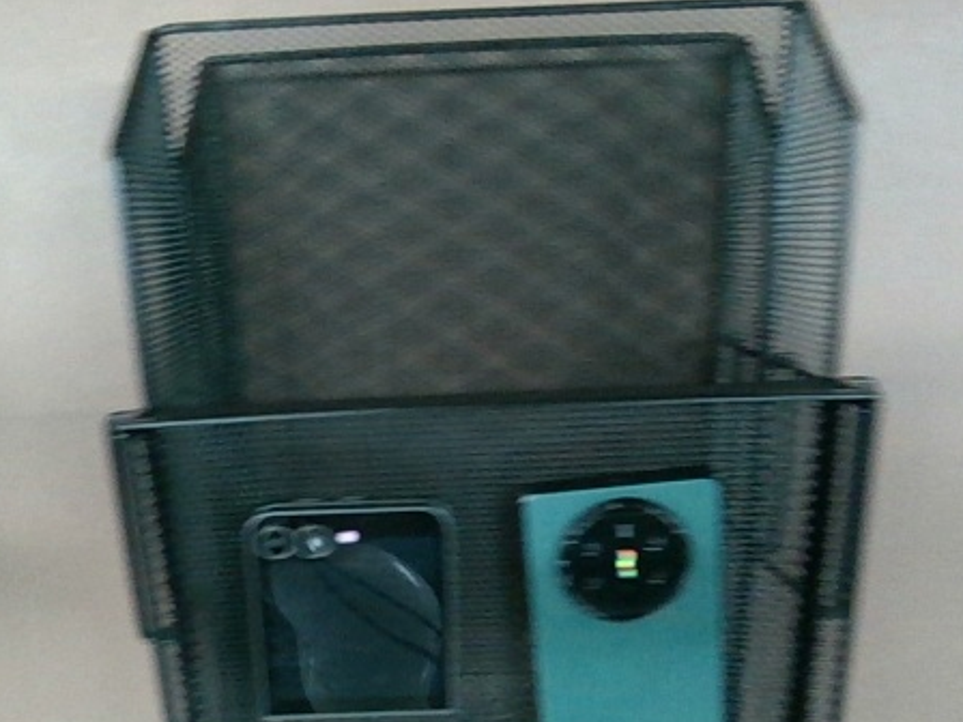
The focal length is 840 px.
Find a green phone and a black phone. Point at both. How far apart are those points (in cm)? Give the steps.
Green phone: at (626, 667), depth: about 30.0 cm
Black phone: at (351, 613), depth: about 30.3 cm
Offset across the image: about 10.1 cm
Depth offset = 30.3 - 30.0 = 0.3 cm
Straight-line distance = sqrt(offset across the image^2 + depth offset^2) = sqrt(10.1^2 + 0.3^2) = 10.1 cm
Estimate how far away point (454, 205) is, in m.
0.391
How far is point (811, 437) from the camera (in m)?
0.299
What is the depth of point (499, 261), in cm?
39.8
